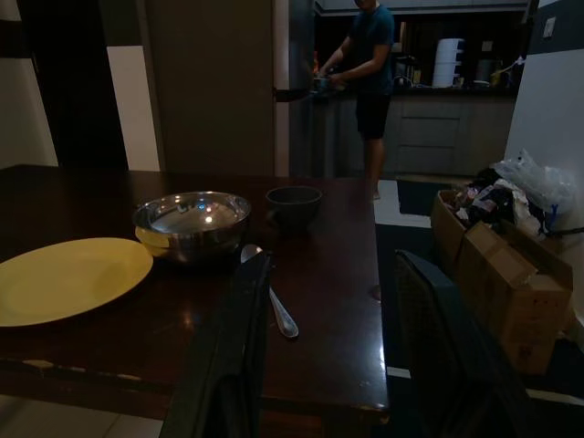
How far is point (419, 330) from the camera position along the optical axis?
0.290 ft

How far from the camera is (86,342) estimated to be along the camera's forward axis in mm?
368

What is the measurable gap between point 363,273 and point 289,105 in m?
0.914

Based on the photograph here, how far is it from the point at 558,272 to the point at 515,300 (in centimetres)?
16.1

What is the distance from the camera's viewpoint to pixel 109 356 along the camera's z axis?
1.148 ft

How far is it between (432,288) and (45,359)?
394 millimetres

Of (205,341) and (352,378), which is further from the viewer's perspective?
(352,378)

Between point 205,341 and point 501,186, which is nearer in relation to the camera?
point 205,341

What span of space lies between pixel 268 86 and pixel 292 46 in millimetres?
157

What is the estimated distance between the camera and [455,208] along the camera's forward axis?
164.6 centimetres

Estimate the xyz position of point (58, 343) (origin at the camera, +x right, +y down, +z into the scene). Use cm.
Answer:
(-23.6, 13.0, 36.6)

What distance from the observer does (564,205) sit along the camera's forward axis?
1.369 m

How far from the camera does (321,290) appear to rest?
455 millimetres

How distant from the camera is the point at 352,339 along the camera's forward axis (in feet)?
1.226

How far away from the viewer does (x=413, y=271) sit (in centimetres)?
9.2

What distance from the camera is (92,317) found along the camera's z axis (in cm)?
40.6

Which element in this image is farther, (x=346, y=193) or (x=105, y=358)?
(x=346, y=193)

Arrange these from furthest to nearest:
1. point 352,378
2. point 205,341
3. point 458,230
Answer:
1. point 458,230
2. point 352,378
3. point 205,341

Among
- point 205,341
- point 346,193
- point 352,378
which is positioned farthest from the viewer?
point 346,193

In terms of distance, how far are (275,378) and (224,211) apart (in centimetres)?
29.3

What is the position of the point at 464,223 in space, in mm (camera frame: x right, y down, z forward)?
(715, 35, 1512)

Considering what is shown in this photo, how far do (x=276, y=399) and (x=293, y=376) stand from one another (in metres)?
0.028

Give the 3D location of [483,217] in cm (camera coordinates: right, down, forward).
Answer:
(75.0, 1.2, 143.1)
